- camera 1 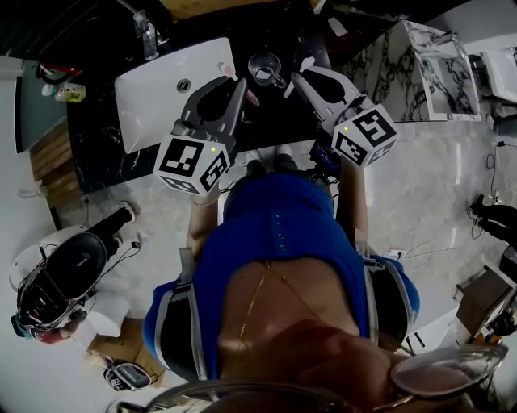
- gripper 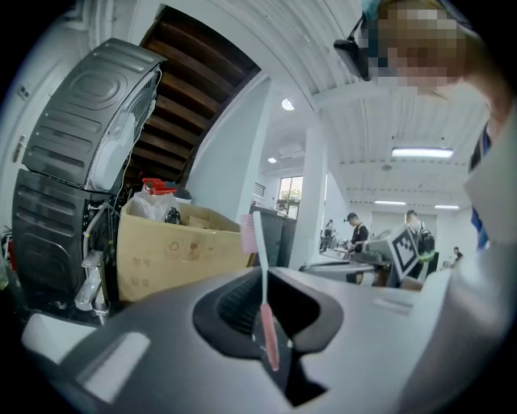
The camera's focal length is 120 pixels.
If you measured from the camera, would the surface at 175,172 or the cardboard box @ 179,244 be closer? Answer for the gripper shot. The cardboard box @ 179,244 is closest.
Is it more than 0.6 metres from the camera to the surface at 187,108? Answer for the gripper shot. yes
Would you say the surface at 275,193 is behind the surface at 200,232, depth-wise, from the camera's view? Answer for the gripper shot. yes
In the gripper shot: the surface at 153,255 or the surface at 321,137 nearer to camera The nearer one is the surface at 153,255.
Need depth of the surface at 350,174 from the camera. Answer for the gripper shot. About 2.98 metres from the camera.
